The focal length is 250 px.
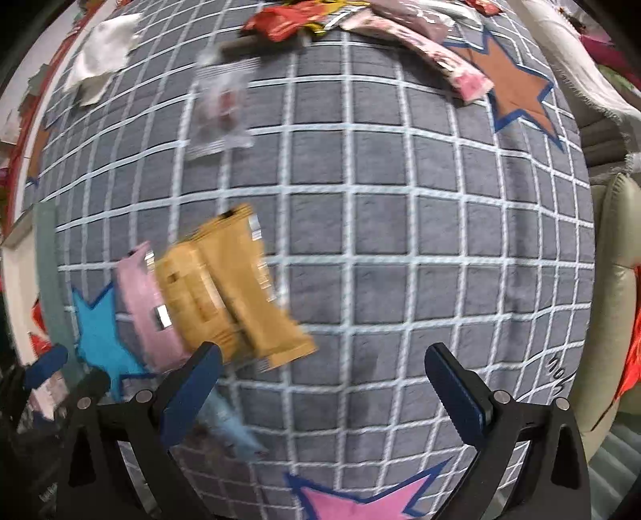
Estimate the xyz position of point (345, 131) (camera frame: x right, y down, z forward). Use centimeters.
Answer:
(1.8, -11.3, 17.4)

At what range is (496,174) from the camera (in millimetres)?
174

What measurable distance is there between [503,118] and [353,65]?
0.164m

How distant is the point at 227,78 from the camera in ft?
0.535

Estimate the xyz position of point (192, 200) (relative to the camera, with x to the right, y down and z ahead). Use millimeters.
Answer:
(-105, -59, 174)

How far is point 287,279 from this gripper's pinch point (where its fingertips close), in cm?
6.6

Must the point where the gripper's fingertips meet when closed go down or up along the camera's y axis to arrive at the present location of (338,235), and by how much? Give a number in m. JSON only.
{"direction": "up", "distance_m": 0.064}

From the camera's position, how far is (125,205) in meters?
0.173

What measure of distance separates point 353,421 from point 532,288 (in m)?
0.216

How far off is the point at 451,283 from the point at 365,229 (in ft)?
0.272

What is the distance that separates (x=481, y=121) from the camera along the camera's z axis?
0.561ft

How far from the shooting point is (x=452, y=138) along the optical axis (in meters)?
0.175

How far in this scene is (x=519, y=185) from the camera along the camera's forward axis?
175 millimetres

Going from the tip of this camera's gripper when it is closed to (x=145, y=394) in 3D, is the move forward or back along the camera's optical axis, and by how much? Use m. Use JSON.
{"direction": "back", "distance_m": 0.070}

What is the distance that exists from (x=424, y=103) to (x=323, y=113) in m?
0.093

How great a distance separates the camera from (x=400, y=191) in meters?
0.177

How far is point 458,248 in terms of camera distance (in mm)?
181

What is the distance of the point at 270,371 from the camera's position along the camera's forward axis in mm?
185

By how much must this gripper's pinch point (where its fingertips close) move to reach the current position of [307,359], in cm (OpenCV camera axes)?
(-1.3, 3.0, 5.6)

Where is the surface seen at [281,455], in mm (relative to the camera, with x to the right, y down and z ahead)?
(-40, 178, 192)

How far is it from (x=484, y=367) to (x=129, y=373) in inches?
13.86

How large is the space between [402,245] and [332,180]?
0.236 ft
